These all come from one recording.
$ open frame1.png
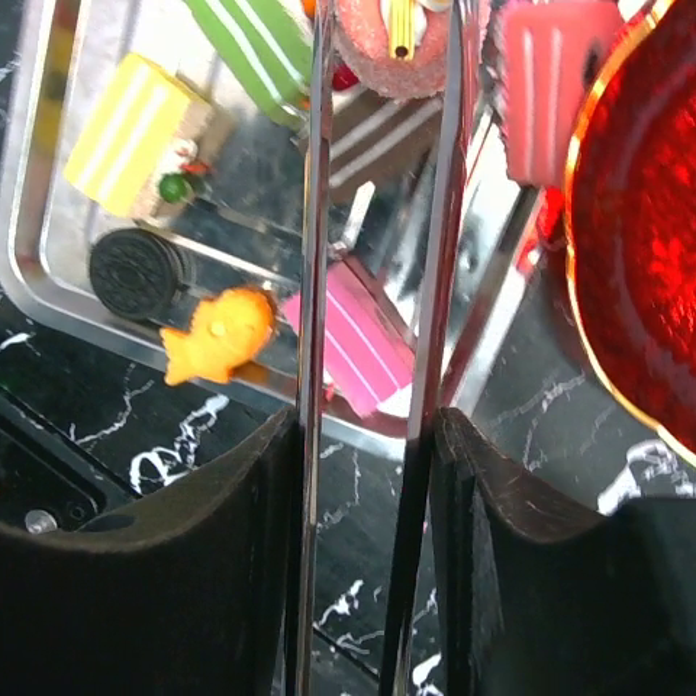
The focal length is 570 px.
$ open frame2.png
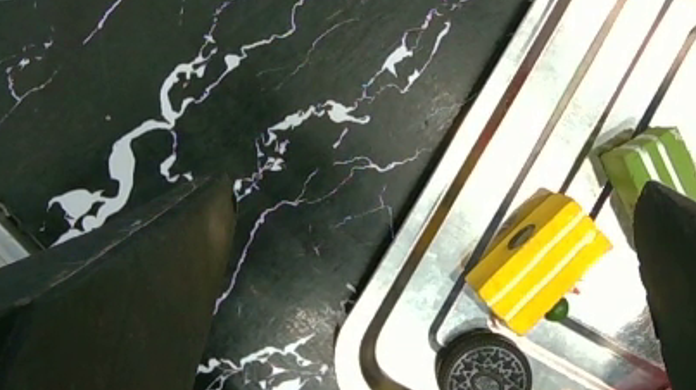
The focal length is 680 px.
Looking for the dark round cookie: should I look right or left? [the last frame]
right
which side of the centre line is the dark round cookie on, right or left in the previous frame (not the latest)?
left
